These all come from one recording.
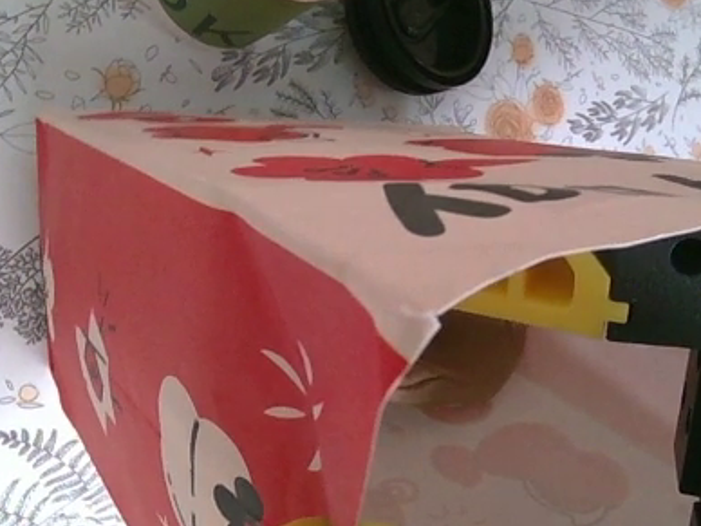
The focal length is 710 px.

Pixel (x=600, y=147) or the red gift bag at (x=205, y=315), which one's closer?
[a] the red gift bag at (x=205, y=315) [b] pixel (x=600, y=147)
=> a
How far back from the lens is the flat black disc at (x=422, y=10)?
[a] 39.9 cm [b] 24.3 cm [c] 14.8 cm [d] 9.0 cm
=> a
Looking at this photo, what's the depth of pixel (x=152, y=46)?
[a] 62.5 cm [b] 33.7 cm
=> b
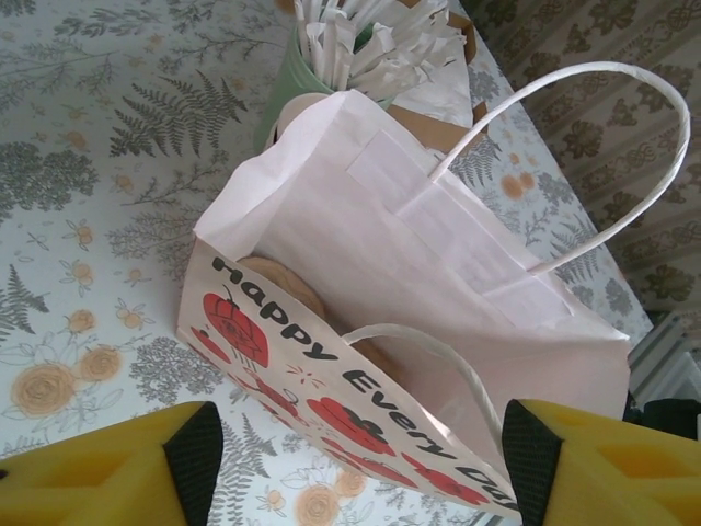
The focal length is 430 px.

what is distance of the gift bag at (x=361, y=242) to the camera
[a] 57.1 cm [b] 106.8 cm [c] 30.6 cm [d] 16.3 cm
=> c
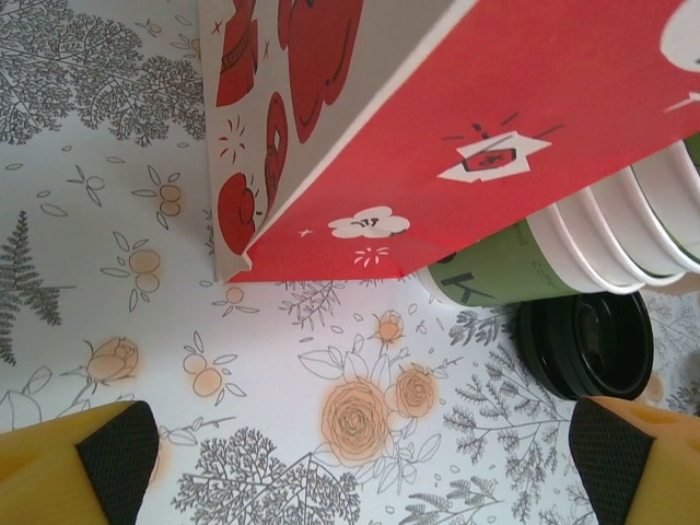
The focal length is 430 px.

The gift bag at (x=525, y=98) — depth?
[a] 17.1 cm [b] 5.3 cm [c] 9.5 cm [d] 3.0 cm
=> c
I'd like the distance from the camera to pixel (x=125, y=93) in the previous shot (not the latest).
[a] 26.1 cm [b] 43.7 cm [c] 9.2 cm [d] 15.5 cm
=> b
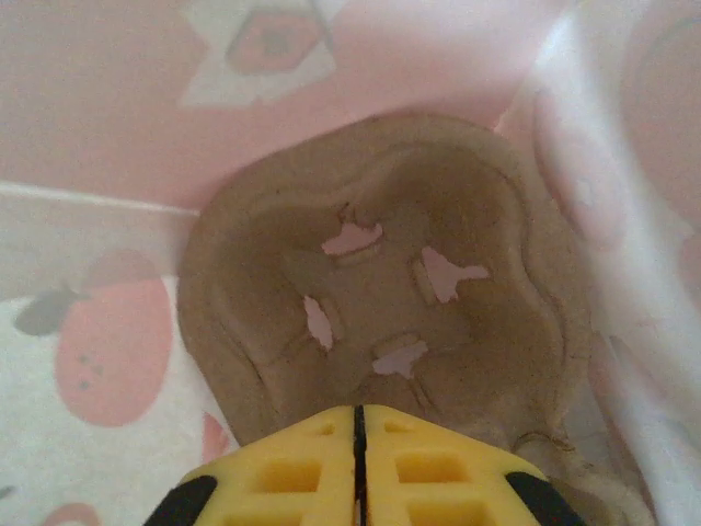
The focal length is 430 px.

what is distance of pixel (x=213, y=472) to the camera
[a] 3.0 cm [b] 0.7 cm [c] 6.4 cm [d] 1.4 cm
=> c
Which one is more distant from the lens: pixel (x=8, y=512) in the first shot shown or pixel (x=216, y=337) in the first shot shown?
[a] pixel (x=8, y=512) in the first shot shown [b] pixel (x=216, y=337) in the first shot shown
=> a
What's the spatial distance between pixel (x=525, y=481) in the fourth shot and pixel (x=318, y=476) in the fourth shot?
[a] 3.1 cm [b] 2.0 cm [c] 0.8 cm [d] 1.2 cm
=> a
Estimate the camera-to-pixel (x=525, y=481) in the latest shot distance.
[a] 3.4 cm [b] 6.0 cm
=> b
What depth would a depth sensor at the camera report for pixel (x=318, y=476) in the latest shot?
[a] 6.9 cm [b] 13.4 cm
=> a
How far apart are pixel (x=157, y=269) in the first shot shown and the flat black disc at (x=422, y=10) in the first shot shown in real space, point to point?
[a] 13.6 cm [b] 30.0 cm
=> b
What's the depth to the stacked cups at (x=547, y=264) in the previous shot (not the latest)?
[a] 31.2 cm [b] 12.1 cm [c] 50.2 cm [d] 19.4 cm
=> d
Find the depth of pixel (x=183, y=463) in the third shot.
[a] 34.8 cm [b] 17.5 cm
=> b
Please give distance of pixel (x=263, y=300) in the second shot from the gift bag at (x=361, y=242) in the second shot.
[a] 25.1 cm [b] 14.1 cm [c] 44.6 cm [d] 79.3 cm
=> b
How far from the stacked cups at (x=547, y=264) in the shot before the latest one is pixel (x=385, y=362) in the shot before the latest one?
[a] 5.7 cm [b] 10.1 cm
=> b
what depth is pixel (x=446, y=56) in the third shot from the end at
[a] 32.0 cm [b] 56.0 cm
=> a
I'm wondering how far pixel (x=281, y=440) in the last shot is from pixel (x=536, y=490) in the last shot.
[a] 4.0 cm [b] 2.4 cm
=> a
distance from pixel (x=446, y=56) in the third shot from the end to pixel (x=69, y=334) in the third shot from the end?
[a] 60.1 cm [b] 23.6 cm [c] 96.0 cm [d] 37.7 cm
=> d
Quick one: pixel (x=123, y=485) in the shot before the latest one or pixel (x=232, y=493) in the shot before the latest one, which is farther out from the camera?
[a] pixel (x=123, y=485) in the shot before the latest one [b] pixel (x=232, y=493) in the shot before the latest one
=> b
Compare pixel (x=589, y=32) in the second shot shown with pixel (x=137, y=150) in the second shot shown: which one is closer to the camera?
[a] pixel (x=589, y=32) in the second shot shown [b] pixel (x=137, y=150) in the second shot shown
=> b
